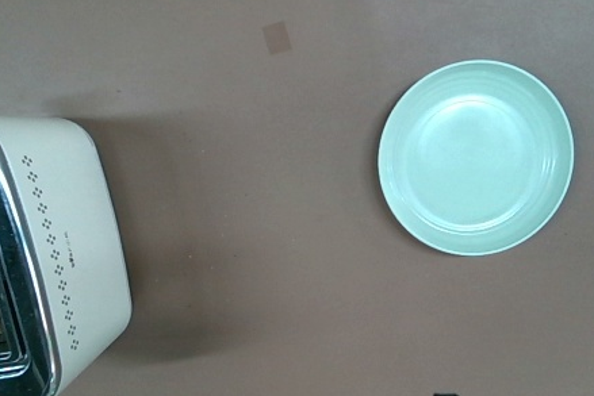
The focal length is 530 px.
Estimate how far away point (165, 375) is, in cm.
59.9
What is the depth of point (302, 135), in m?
0.56
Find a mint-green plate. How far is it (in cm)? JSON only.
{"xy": [476, 149], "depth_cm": 54.7}
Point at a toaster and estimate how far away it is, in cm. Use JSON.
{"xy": [4, 285], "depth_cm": 39.8}
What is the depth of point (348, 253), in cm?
57.2
